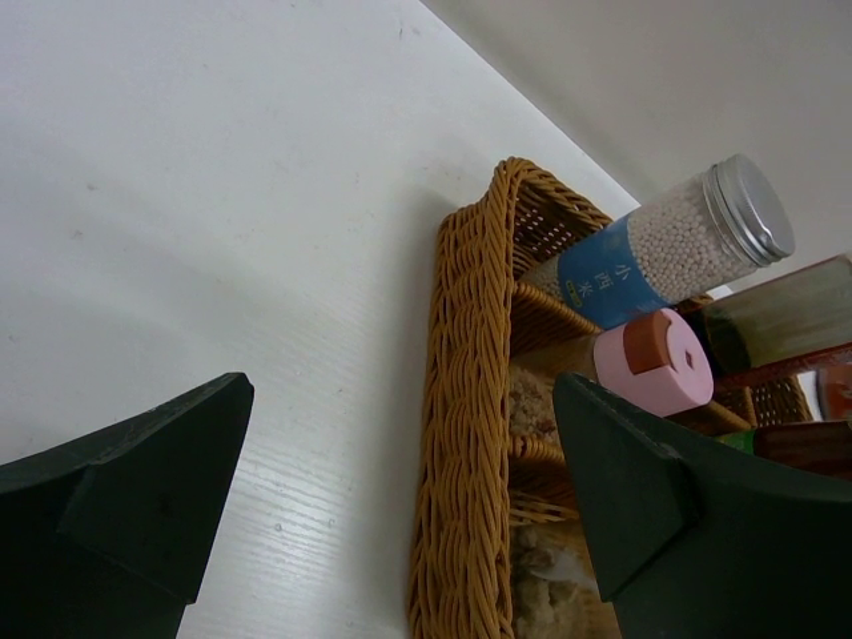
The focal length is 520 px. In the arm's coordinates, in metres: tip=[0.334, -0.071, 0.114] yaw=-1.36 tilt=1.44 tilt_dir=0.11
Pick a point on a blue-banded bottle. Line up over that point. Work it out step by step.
Blue-banded bottle: at (652, 254)
Where the gripper would land: (261, 461)
Gap right in the picture ≈ 0.151 m
Gap up in the picture ≈ 0.109 m
Picture right, in the arm's axes = (cos(yaw), sin(yaw)) = (cos(-1.36), sin(-1.36)) = (0.209, -0.978)
Picture up, in the arm's axes = (-sin(yaw), cos(yaw)) = (0.978, 0.209)
Move = gap right × picture right + gap up × picture up = 0.151 × (0.209, -0.978) + 0.109 × (0.978, 0.209) = (0.138, -0.125) m
New position = tip + move = (0.334, -0.071) + (0.138, -0.125) = (0.472, -0.196) m
Distance to move = √(0.138² + (-0.125)²) = 0.186 m
Lined up before the move (within 0.02 m)? 0.186 ≥ 0.02, so no
